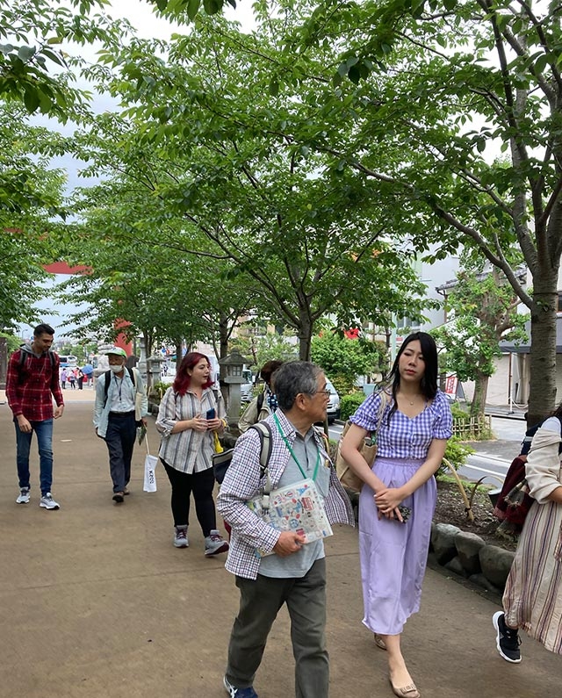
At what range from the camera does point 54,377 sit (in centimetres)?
633

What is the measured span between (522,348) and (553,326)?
25.0m

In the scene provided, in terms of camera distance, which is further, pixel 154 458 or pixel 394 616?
pixel 154 458

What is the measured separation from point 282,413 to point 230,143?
634 centimetres

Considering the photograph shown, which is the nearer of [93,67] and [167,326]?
[93,67]

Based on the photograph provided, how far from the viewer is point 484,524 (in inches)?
208

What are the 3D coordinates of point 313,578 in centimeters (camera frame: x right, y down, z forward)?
(13, 95, 262)

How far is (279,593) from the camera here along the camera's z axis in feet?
8.55

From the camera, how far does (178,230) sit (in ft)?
36.7

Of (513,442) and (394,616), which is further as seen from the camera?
(513,442)

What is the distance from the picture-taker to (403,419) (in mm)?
3193

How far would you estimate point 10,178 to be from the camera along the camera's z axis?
263 inches

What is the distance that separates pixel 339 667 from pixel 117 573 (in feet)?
6.54

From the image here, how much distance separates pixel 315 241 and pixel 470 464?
317 inches

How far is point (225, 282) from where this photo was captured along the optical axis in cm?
1195

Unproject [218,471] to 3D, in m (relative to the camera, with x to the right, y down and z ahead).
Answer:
(-0.31, 0.61, 3.11)

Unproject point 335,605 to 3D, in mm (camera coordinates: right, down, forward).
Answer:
(351, 1666, 4098)

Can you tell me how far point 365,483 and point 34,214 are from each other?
957cm

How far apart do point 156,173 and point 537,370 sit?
7.13 m

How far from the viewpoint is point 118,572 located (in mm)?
4586

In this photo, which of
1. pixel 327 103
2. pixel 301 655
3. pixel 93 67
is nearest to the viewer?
pixel 301 655

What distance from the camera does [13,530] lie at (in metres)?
5.54

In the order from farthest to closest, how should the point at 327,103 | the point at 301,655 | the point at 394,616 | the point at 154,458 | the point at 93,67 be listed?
the point at 93,67
the point at 154,458
the point at 327,103
the point at 394,616
the point at 301,655
